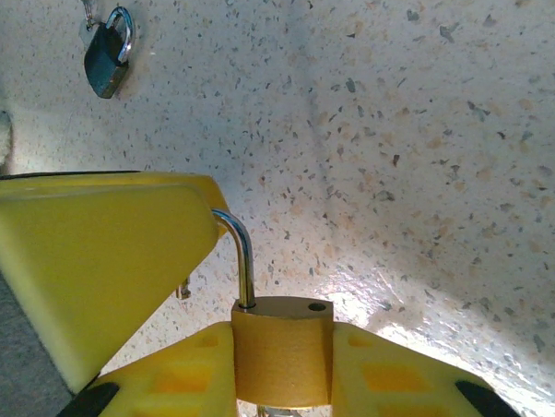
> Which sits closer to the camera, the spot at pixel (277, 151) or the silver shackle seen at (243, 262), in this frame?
silver shackle seen at (243, 262)
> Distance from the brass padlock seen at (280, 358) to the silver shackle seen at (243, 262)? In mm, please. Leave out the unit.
23
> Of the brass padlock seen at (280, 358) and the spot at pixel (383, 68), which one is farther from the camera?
spot at pixel (383, 68)
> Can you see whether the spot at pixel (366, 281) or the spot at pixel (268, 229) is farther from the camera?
spot at pixel (268, 229)
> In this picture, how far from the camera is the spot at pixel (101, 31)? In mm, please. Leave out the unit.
203
